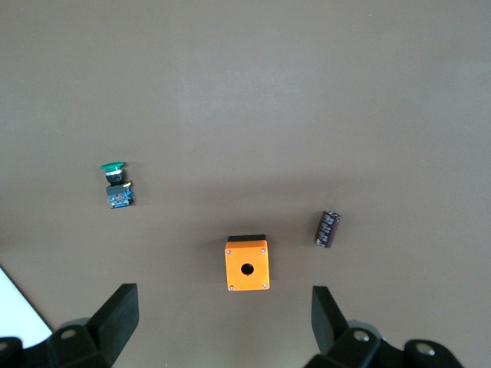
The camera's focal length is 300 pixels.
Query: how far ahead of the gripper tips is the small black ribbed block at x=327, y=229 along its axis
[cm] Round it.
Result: Approx. 35 cm.
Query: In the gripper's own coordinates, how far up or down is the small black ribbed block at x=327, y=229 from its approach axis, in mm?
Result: 60 mm down.
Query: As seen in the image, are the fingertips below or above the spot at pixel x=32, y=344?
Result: Above.
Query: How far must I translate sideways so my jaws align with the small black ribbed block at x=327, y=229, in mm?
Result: 155 mm right.
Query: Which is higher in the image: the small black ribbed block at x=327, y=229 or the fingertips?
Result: The small black ribbed block at x=327, y=229.
